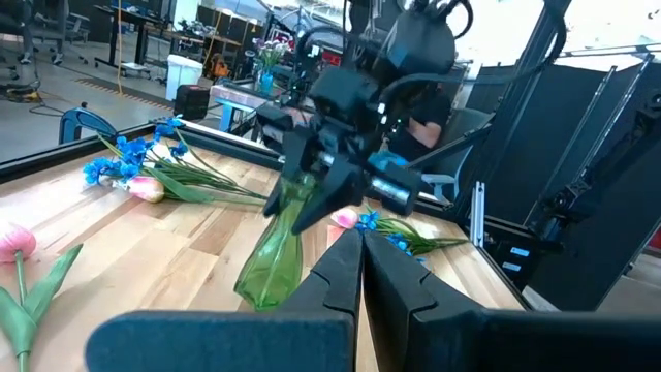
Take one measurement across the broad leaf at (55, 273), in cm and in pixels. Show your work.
Real size ~ 6.8 cm
Edge pixels: (29, 314), (71, 248)
Apparent size = sqrt((71 - 29)**2 + (314 - 248)**2) = 78 px
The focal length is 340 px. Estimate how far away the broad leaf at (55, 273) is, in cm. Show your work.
Depth = focal length * real size / apparent size = 340 * 6.8 / 78 = 29.6 cm
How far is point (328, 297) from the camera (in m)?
0.064
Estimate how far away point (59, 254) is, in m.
0.329
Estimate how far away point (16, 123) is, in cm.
261.0
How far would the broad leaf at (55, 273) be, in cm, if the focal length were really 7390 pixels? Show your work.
Depth = focal length * real size / apparent size = 7390 * 6.8 / 78 = 644.3 cm
